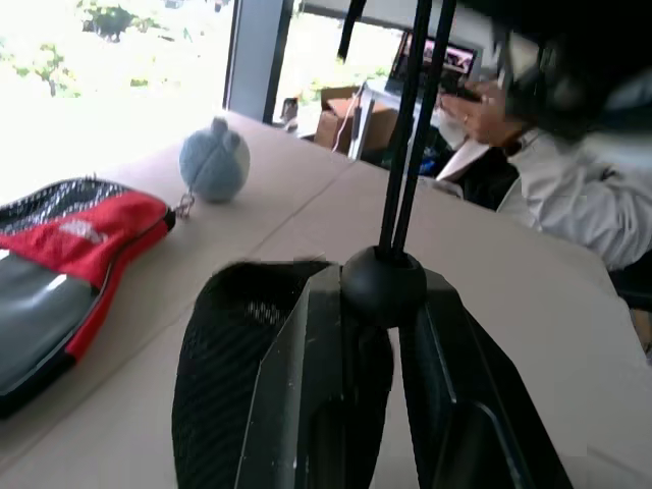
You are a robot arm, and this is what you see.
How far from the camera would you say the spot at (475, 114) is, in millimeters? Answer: From the lens, the spot at (475, 114) is about 689 mm away.
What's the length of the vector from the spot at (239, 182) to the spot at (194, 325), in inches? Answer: The Euclidean distance from the spot at (239, 182) to the spot at (194, 325) measures 12.9 in.
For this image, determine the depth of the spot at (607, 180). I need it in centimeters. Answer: In this image, the depth of the spot at (607, 180) is roughly 67.2 cm.
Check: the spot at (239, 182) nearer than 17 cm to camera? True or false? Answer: false
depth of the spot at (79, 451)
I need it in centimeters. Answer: The spot at (79, 451) is at a depth of 20.8 cm.
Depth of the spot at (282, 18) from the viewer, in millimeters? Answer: The distance from the camera to the spot at (282, 18) is 1272 mm.
